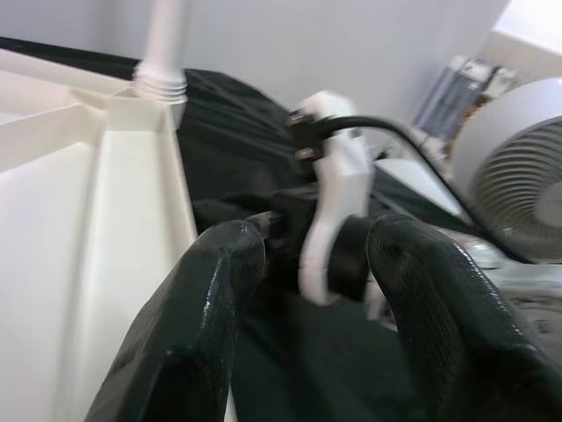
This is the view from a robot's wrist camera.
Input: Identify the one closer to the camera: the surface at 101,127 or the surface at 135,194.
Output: the surface at 135,194
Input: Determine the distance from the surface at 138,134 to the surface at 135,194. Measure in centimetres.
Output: about 8.9 centimeters
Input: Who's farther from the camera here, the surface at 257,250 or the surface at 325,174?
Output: the surface at 325,174
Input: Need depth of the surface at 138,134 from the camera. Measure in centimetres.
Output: about 30.9 centimeters
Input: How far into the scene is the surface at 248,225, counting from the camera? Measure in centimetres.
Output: about 9.1 centimeters
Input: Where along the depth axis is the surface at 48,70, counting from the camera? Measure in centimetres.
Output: about 28.8 centimeters
